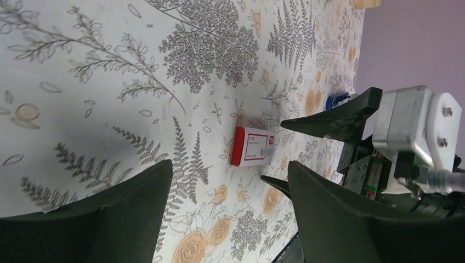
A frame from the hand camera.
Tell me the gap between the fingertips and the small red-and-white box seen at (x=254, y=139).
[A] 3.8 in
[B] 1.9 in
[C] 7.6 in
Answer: A
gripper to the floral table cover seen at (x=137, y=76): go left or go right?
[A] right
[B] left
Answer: B
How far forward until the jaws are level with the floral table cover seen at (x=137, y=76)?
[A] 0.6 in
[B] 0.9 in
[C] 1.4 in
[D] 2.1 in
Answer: C
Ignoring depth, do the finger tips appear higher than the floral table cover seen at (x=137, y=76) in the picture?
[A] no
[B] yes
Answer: A
